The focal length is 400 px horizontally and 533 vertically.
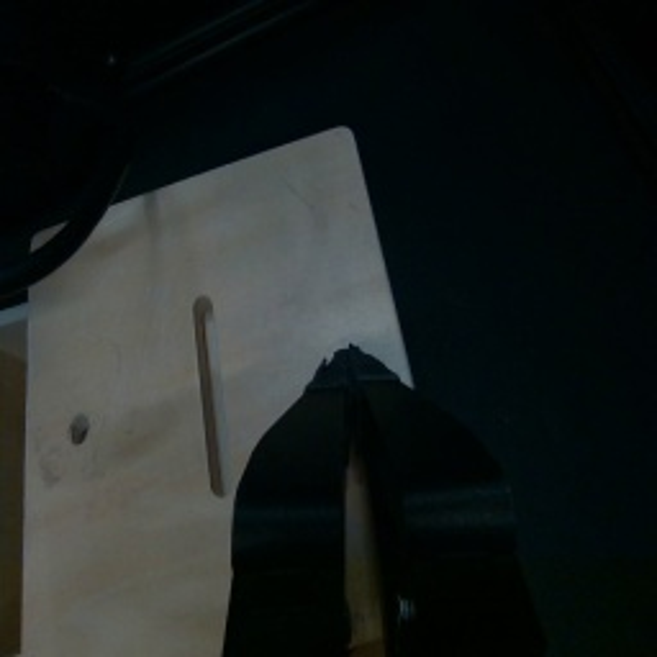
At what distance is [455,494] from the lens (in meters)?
0.074

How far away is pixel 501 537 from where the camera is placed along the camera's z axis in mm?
72

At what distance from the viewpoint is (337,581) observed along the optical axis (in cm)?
7.1

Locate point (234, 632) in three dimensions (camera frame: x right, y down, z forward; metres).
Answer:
(-0.016, 0.037, 0.065)

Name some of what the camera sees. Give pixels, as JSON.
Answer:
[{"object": "pale flat wooden board", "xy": [206, 386]}]

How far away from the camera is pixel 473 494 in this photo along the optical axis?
0.243 ft

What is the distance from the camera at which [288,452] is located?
3.32 inches

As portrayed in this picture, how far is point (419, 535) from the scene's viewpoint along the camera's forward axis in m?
0.073

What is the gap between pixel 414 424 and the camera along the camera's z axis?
9.5 centimetres

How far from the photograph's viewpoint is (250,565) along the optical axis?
2.77 inches
